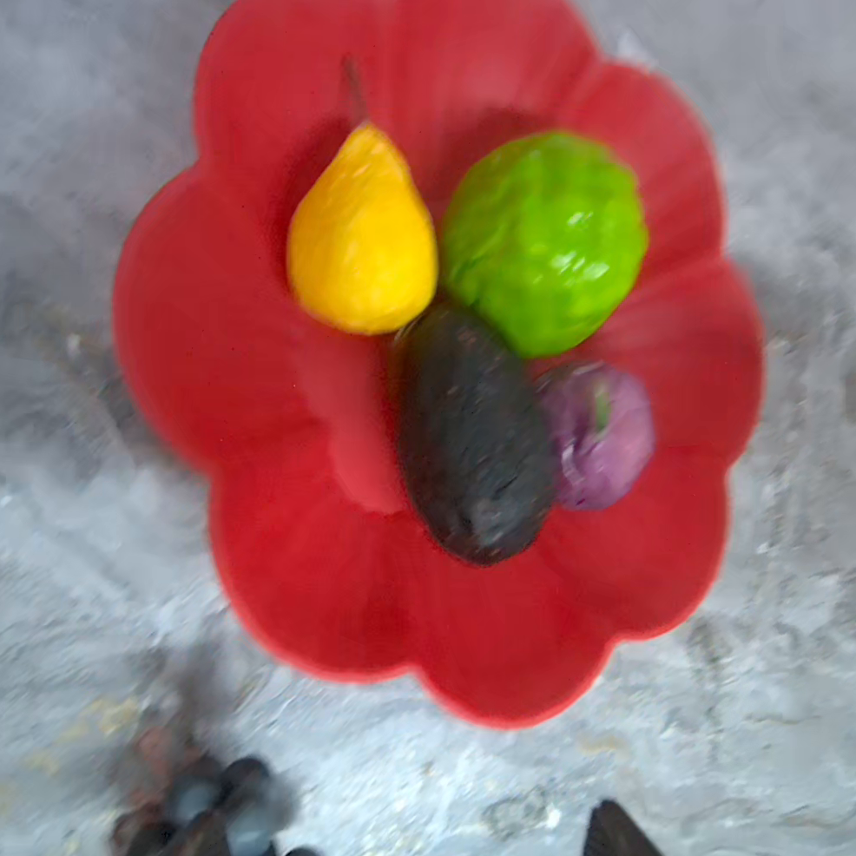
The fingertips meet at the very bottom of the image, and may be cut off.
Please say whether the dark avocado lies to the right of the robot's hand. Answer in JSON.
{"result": true}

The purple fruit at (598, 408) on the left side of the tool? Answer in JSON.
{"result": false}

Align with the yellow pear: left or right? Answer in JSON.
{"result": "left"}

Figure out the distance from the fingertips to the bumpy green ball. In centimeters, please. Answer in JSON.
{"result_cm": 17.8}

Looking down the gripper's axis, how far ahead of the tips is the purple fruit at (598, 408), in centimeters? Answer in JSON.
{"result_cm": 14.9}

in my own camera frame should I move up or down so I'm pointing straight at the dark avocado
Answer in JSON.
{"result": "up"}

